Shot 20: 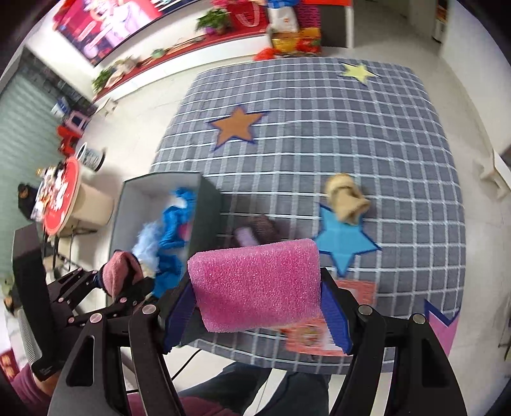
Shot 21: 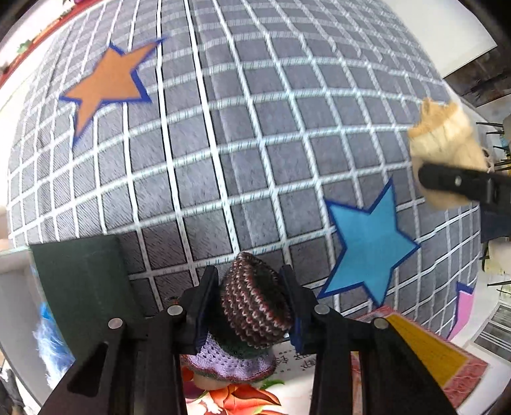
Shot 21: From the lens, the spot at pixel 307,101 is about 164 mm away.
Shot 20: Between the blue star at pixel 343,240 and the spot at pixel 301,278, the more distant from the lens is the blue star at pixel 343,240.
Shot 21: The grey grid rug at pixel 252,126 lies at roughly 159 mm from the camera.
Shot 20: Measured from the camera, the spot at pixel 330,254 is 308 mm away.
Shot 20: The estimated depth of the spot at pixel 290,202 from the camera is 348 mm.
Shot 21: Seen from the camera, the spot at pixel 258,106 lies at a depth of 160 mm.
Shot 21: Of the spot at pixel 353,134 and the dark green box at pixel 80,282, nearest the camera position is the dark green box at pixel 80,282.
